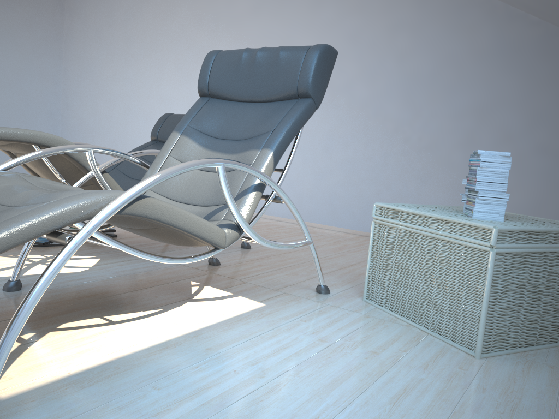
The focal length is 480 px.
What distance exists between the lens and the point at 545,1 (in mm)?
3333

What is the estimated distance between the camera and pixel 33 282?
229 cm

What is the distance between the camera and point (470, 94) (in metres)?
4.14

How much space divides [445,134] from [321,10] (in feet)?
5.95

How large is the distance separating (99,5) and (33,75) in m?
1.38

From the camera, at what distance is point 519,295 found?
1.91 metres

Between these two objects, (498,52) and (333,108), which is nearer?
(498,52)

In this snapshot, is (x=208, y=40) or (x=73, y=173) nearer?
(x=73, y=173)

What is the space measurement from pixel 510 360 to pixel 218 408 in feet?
3.89

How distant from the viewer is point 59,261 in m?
1.25

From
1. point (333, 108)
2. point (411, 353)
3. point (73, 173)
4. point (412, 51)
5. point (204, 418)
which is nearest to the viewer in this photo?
point (204, 418)

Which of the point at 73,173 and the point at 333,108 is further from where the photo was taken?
the point at 333,108

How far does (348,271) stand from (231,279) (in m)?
0.84

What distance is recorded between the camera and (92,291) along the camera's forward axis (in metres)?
2.25

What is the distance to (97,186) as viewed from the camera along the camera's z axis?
2.55m

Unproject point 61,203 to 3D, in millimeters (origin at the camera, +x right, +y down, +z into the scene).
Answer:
(-587, -17, 1306)

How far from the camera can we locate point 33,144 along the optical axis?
2203 millimetres

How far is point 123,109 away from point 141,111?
1.19ft

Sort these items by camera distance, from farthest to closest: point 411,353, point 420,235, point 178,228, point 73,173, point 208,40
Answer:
point 208,40, point 73,173, point 420,235, point 411,353, point 178,228

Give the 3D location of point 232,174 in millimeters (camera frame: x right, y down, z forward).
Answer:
(-206, -153, 2137)

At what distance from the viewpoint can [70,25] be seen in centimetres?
716

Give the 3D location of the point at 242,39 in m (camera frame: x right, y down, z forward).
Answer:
(-0.42, -1.91, 5.45)

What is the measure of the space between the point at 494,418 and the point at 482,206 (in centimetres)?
93
